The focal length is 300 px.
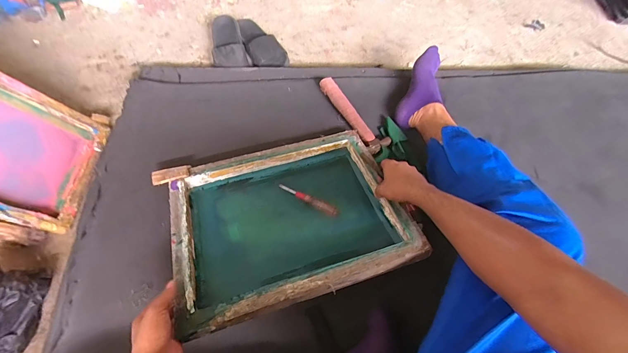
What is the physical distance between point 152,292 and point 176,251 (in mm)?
121

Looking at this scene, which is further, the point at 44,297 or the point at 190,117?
the point at 190,117

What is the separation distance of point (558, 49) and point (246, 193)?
1.17 metres

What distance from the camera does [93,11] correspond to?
1000 mm

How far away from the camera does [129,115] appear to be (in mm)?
740

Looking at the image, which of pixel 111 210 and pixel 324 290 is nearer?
pixel 324 290

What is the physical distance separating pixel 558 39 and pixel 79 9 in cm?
165.4

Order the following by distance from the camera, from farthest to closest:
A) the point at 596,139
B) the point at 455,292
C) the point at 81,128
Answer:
the point at 596,139
the point at 81,128
the point at 455,292

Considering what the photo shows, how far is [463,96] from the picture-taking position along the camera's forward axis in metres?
0.90

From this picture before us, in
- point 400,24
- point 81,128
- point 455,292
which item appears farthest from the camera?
point 400,24

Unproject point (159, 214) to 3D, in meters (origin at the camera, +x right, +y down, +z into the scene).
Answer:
(-0.339, 0.083, 0.662)

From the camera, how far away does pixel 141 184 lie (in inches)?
26.80

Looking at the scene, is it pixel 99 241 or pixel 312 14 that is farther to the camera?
pixel 312 14

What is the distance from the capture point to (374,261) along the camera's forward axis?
1.788 ft

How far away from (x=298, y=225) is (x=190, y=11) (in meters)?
0.88

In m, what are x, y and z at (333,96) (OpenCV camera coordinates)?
(0.054, -0.219, 0.824)

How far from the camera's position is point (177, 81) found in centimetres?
83.6

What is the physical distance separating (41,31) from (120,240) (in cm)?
81.9

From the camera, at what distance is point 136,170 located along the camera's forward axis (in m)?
0.69

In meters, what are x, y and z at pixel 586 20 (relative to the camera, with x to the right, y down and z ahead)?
(1.084, -0.621, 1.199)

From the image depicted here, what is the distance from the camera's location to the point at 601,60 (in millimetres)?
1037

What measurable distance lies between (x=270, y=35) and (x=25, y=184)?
0.76 meters

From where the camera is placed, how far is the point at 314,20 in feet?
3.53
